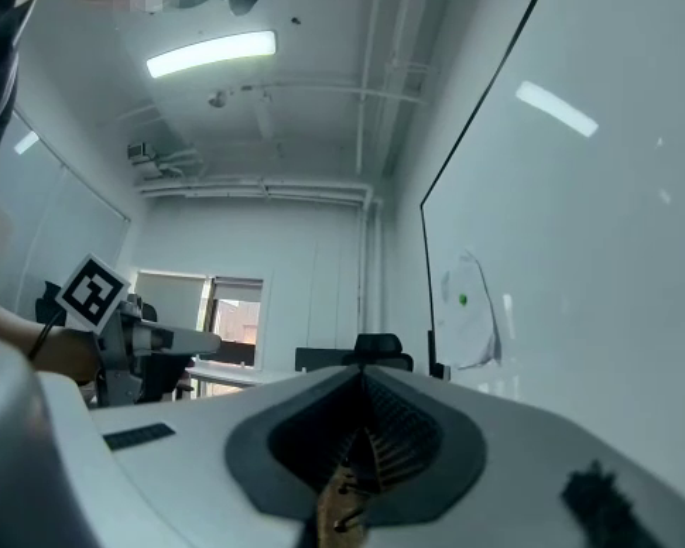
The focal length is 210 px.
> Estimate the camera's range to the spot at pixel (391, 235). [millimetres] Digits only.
2668
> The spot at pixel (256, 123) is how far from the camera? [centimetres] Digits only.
243
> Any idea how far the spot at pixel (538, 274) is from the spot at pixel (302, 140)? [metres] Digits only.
3.20
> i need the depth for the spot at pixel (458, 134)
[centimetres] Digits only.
108
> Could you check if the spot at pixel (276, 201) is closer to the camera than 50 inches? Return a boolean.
false
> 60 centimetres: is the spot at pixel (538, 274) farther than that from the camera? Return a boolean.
false
